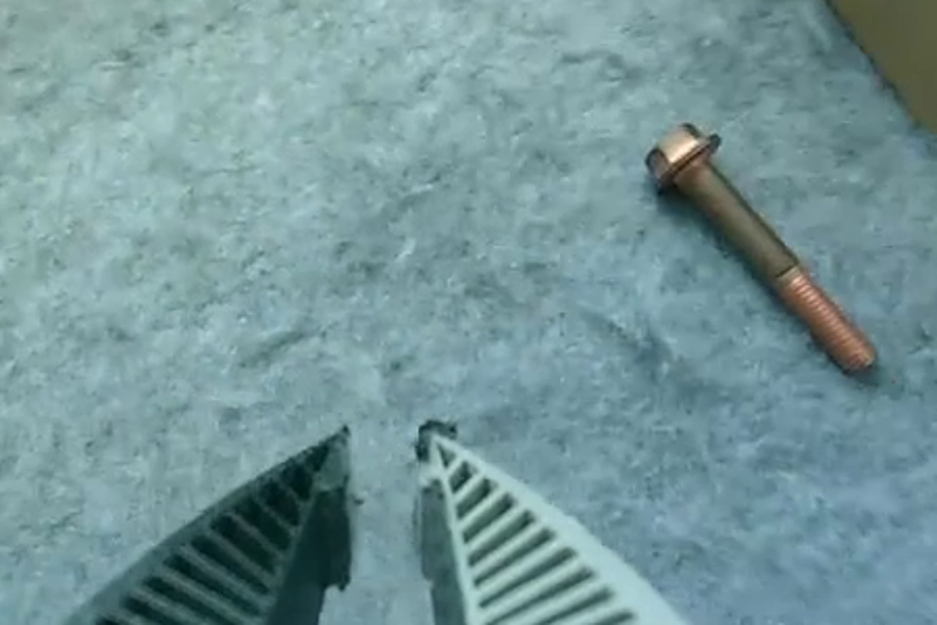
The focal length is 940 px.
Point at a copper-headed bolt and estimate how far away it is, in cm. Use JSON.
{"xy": [679, 161], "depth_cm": 23.6}
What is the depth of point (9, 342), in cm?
26.4
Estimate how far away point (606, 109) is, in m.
0.260
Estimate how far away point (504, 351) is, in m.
0.244
